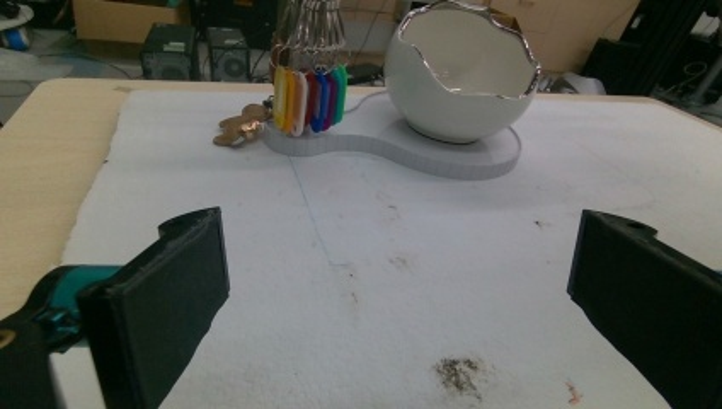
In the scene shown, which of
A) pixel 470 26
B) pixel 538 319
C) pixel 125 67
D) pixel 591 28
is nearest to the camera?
pixel 538 319

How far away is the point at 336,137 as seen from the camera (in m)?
0.32

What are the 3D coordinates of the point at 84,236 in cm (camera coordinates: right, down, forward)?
(-15.1, 1.8, 20.1)

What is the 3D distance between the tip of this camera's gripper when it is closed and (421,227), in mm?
146

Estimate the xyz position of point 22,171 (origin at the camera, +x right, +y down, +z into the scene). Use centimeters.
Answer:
(-24.4, -2.3, 26.6)

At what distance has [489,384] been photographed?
6.65 inches

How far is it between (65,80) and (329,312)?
16.10 inches

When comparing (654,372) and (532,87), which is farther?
(532,87)

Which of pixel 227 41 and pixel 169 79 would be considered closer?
pixel 169 79

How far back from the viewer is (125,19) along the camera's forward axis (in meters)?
1.92

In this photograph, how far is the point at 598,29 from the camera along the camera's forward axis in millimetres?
2639

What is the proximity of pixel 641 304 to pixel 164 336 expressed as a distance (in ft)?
0.30

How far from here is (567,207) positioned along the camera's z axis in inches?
12.06

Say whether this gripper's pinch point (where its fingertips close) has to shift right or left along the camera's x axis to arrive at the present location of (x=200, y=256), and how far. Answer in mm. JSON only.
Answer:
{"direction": "left", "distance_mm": 44}

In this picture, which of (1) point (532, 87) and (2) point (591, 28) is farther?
(2) point (591, 28)

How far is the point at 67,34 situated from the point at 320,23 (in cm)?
283.6

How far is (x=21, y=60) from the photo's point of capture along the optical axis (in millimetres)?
1842

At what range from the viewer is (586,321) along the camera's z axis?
0.687 ft

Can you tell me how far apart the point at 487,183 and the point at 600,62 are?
293.5cm

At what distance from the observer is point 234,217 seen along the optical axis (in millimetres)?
232

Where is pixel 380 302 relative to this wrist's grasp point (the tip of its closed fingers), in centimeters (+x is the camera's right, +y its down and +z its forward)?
(0.1, 4.6, 8.5)

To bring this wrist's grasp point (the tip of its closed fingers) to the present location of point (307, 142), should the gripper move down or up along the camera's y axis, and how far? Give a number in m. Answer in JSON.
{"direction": "up", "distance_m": 0.056}

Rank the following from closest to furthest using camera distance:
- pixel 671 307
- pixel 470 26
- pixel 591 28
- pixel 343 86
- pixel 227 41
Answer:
1. pixel 671 307
2. pixel 343 86
3. pixel 470 26
4. pixel 227 41
5. pixel 591 28

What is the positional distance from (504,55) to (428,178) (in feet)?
0.48

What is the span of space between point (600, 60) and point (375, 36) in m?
1.78

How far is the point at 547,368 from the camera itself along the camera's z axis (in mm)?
180

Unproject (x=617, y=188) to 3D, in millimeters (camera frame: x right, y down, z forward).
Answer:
(246, -14, 349)
